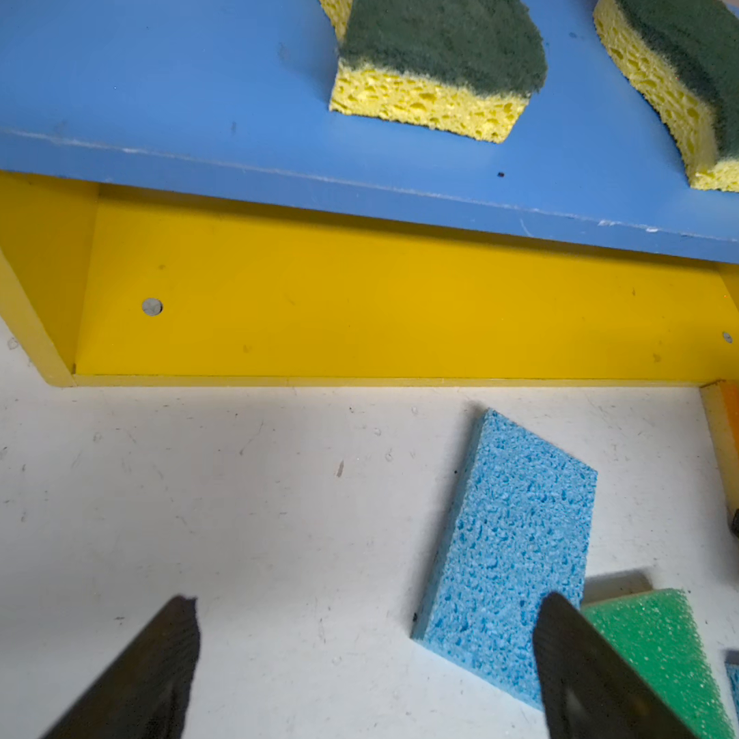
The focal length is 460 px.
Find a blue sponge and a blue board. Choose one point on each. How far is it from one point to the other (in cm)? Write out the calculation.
Blue sponge: at (513, 544), depth ≈ 23.9 cm
Blue board: at (145, 68), depth ≈ 12.4 cm
Gap in the image plane ≈ 21.4 cm
Depth gap = 23.9 − 12.4 = 11.5 cm
Straight-line distance = √(gap in the image plane² + depth gap²) = √(21.4² + 11.5²) = 24.3 cm
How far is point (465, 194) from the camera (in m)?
0.143
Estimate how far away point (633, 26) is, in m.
0.205
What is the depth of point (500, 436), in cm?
26.4
